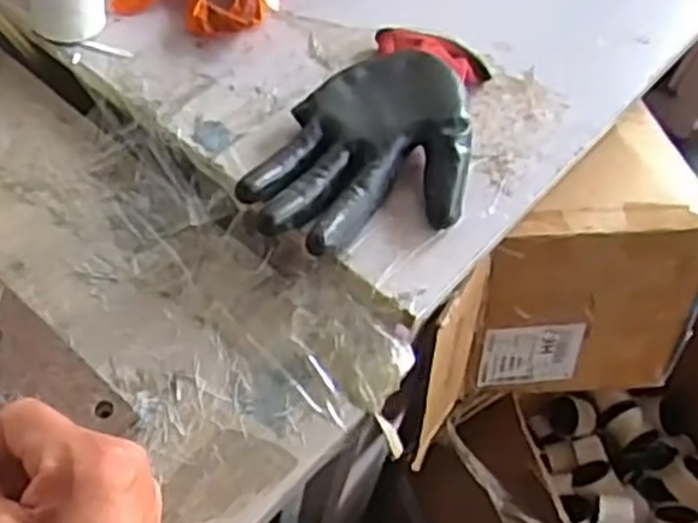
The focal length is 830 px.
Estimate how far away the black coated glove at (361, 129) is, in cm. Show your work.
Endpoints: (234, 189), (465, 189)
Physical size: about 14.4 cm
Size in the image = 465 - 234 = 231 px
Depth = focal length * physical size / size in the image = 830 * 14.4 / 231 = 51.7 cm
